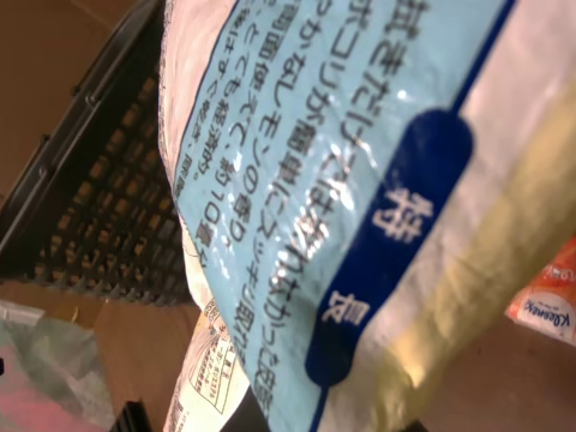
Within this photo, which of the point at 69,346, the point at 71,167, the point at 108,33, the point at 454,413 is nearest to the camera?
the point at 454,413

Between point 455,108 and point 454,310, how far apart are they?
1.19 inches

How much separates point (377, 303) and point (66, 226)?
0.492 m

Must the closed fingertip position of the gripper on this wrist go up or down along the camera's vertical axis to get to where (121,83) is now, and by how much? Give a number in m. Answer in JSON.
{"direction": "up", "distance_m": 0.186}

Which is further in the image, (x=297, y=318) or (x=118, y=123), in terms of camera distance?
(x=118, y=123)

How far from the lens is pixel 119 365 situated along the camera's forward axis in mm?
733

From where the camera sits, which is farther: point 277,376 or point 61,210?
point 61,210

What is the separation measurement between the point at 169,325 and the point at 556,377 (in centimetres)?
55.9

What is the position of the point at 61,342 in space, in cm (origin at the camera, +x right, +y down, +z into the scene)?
(-51.8, 29.1, 91.5)

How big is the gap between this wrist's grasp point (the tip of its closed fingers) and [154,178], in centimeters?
45.7

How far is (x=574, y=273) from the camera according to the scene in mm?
250

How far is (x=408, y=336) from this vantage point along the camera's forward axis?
0.060m

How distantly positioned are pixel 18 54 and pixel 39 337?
0.591m

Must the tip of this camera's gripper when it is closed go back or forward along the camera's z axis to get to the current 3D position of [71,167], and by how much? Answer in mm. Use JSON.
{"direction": "forward", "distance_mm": 354}

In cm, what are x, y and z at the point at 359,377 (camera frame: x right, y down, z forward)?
(1.2, 2.6, 6.3)

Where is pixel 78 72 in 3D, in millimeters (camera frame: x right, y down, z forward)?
(-406, -279, 770)

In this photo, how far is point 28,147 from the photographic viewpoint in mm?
770

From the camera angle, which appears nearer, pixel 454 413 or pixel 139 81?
pixel 454 413

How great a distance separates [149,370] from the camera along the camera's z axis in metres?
0.646

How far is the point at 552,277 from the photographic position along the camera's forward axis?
25.8 cm

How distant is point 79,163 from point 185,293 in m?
0.236

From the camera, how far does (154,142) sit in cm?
49.5

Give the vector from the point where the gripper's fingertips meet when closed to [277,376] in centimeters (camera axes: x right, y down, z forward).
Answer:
(-0.6, -0.7, -2.8)

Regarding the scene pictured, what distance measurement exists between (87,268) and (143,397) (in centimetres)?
25.7

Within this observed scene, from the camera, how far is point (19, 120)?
2.470 ft

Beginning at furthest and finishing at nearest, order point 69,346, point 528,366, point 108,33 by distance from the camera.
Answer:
point 69,346 > point 108,33 > point 528,366

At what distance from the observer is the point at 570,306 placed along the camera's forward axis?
244 mm
